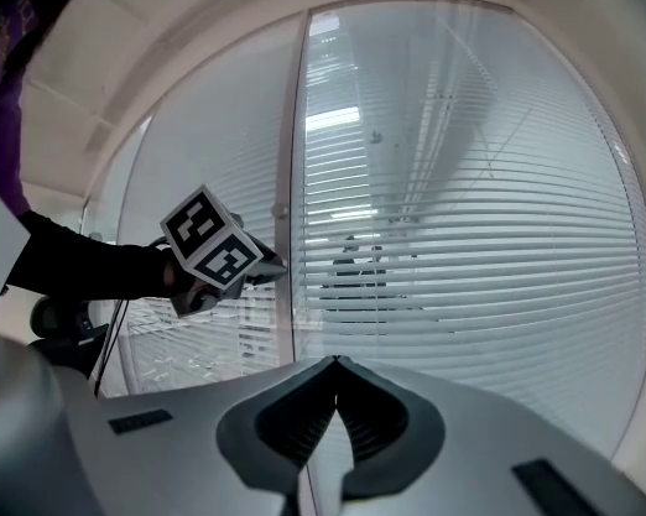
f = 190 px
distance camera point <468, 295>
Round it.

around 0.26 meters

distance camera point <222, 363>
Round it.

around 0.40 meters

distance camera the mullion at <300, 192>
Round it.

around 0.38 meters

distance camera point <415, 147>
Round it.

around 0.31 meters

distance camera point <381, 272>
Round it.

around 0.31 meters

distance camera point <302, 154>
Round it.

around 0.39 meters

